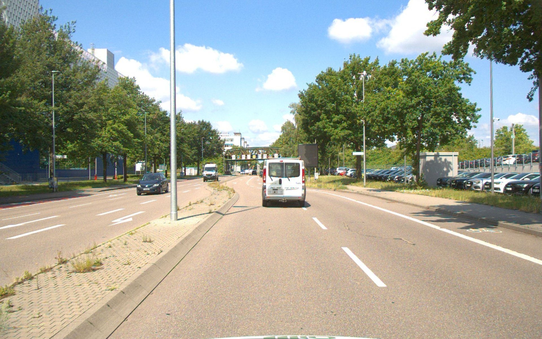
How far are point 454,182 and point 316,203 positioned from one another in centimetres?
1458

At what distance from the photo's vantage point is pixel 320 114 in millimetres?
49760

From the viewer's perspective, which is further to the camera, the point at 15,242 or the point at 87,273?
the point at 15,242

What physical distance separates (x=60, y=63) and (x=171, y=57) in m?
40.3

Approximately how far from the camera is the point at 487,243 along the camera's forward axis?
10.1m

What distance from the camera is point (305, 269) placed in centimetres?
716

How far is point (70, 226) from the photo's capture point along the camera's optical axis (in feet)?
46.1

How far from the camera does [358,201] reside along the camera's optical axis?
24.1 m

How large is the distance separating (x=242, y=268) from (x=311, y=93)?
140 feet

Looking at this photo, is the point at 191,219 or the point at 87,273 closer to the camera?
the point at 87,273

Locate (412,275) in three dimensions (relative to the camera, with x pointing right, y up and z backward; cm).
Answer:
(208, -157, -694)

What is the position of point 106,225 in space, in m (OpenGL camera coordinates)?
(-5.09, -1.69, -13.70)

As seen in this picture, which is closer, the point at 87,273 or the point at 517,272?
the point at 87,273

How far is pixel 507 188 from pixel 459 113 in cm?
622

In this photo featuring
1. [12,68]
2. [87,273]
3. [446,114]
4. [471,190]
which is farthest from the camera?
[12,68]

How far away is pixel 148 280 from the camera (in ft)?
19.4

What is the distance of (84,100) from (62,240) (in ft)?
128

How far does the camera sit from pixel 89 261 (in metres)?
6.24

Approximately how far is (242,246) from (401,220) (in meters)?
7.18

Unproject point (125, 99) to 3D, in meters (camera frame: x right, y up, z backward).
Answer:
(-21.06, 9.07, -64.15)

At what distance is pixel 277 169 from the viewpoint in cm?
1862

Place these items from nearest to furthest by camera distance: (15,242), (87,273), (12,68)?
(87,273), (15,242), (12,68)

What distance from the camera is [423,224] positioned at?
45.0ft
